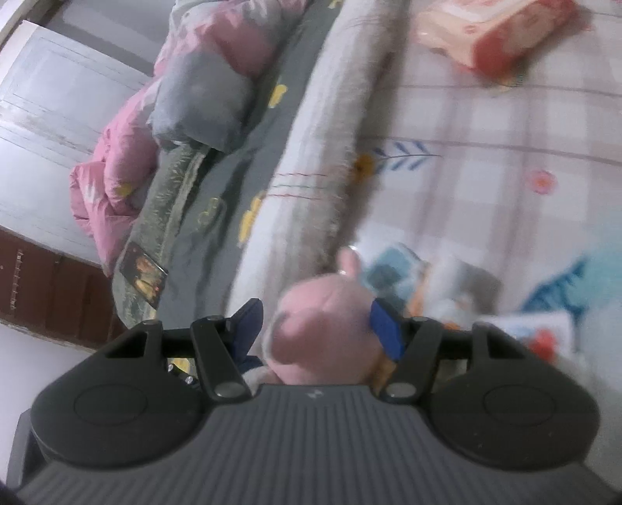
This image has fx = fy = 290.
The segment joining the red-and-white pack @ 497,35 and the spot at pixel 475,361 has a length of 26.6 cm.
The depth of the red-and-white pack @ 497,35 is 17.0 cm.
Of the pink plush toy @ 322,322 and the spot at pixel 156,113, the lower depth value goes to the pink plush toy @ 322,322.
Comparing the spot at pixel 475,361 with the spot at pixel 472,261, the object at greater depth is the spot at pixel 472,261.
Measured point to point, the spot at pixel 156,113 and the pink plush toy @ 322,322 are 49.7 cm apart.
